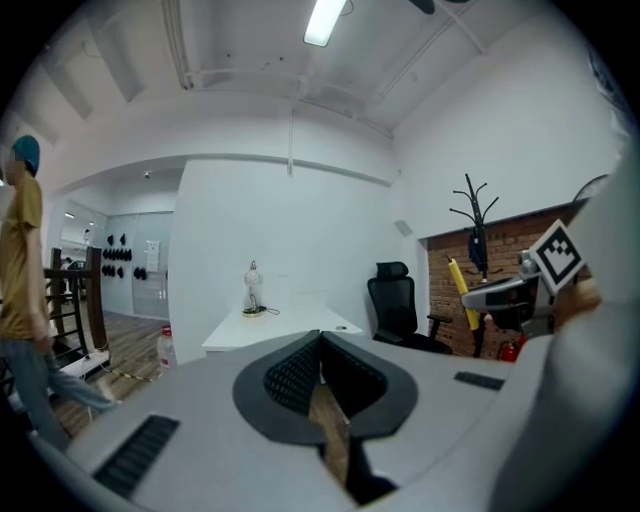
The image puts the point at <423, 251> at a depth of 164 centimetres.
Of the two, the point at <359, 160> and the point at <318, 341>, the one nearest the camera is the point at <318, 341>.
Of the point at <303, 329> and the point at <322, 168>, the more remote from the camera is the point at <322, 168>.
